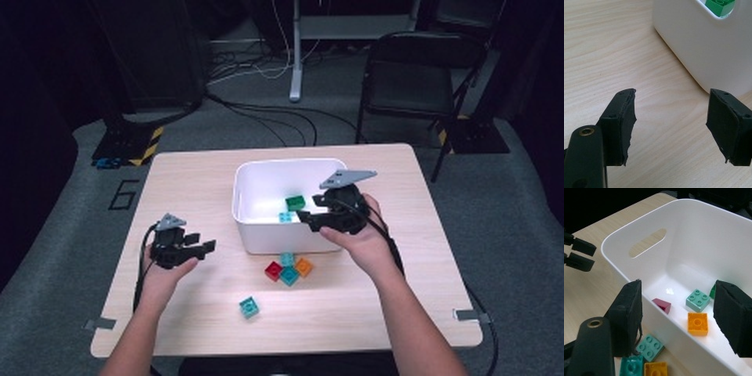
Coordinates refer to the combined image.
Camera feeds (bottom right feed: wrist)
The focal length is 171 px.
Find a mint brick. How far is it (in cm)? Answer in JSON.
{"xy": [698, 300], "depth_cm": 30.0}
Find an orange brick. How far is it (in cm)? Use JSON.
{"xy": [698, 324], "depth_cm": 27.9}
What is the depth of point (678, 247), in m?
0.345
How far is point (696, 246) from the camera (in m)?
0.328
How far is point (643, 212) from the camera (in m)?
0.542
